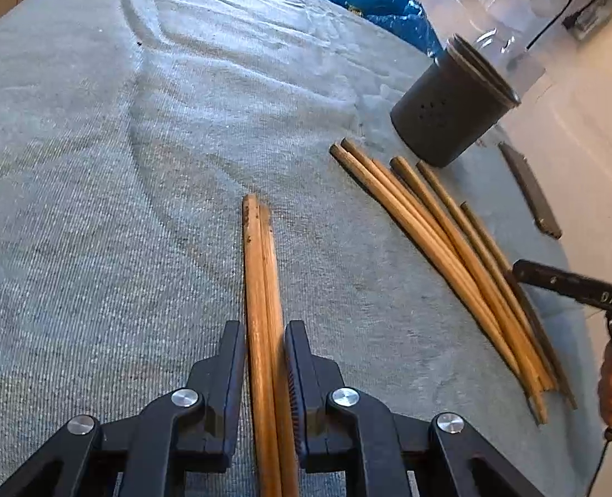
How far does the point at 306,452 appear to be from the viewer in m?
0.065

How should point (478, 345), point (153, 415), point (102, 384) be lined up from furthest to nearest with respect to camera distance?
point (478, 345), point (102, 384), point (153, 415)

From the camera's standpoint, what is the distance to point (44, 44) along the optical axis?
0.145 m

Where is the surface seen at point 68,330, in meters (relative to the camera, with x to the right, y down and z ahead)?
(-0.081, 0.029, 0.095)

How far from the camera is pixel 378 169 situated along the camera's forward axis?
223mm

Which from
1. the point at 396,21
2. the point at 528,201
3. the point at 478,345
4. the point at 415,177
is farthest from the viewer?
the point at 396,21

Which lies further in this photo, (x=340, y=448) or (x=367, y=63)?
(x=367, y=63)

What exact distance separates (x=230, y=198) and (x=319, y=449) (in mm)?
121

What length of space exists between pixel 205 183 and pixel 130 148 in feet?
0.136

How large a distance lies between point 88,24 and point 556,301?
52.0 cm

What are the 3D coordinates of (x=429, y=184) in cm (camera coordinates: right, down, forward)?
(10.2, -5.1, 26.4)

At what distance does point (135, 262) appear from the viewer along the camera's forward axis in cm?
12.0

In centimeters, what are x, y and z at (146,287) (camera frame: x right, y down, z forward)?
(-6.0, 1.5, 11.8)

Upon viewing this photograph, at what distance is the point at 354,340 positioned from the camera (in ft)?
0.506

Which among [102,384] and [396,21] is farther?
[396,21]

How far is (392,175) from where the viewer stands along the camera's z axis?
231mm

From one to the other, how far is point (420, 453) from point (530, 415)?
0.693 feet

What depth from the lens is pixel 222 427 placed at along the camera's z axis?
0.068 m

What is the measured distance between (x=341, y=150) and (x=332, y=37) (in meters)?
0.225

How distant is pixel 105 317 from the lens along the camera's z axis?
4.11 inches

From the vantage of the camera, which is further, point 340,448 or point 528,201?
point 528,201

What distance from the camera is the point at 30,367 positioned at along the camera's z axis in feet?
0.266

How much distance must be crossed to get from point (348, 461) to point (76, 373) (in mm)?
89
